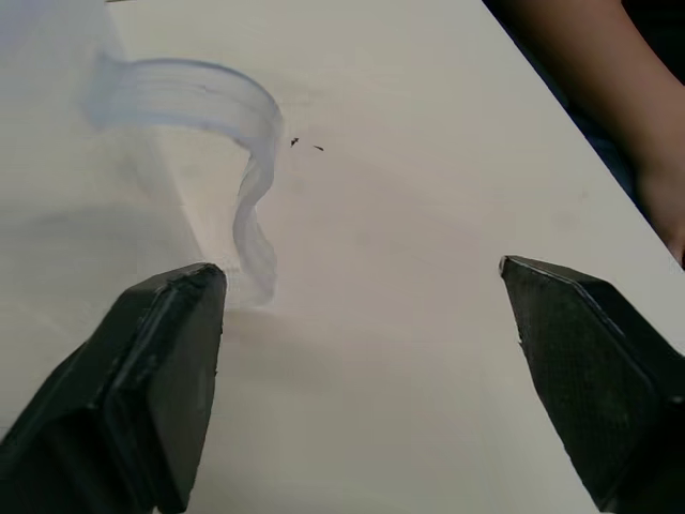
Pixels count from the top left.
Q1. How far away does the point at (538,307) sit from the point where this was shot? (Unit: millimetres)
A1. 85 mm

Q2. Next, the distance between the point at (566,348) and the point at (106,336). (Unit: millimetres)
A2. 77 mm

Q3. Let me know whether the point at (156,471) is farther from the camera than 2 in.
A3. yes

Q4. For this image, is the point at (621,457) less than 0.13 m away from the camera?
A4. yes

